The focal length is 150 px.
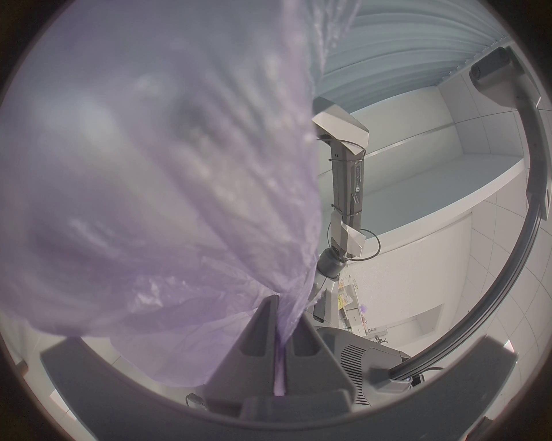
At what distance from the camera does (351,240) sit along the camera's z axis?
36.7cm
